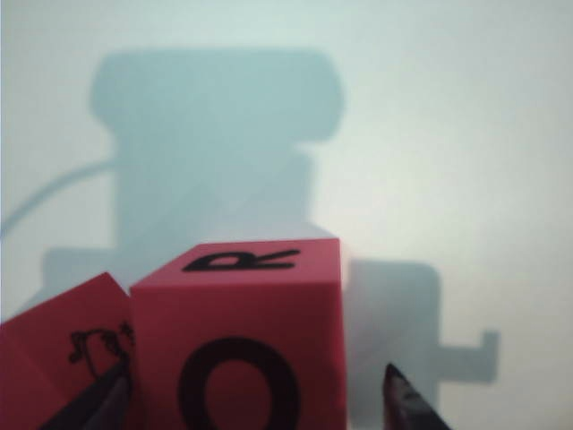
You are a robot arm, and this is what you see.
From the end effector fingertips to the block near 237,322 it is 14 millimetres.
